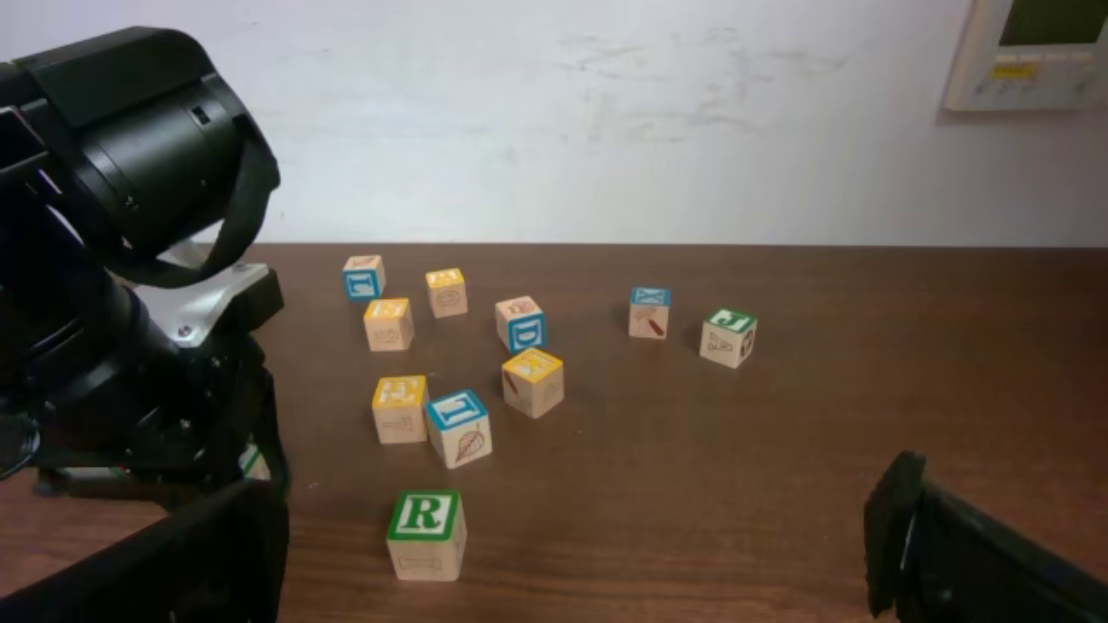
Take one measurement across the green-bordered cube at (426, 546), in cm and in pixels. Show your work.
Physical size ≈ 4.1 cm
Edges: (426, 492), (426, 580)
Size in the image = 580 - 492 = 88 px
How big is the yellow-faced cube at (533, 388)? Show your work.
Physical size ≈ 4.7 cm
Edges: (533, 348), (533, 417)
Size in the image = 417 - 348 = 69 px
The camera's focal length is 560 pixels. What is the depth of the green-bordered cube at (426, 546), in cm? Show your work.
Depth = focal length · physical size / size in the image = 560 · 4.1 / 88 = 26.1 cm
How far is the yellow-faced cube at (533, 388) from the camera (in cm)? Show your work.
Depth = focal length · physical size / size in the image = 560 · 4.7 / 69 = 38.1 cm
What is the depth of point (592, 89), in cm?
55.1
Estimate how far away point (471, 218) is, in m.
0.627
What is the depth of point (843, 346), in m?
0.441
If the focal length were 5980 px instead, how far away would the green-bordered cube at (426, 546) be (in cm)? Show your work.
Depth = focal length · physical size / size in the image = 5980 · 4.1 / 88 = 278.6 cm
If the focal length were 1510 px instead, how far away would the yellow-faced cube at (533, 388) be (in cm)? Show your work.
Depth = focal length · physical size / size in the image = 1510 · 4.7 / 69 = 102.9 cm
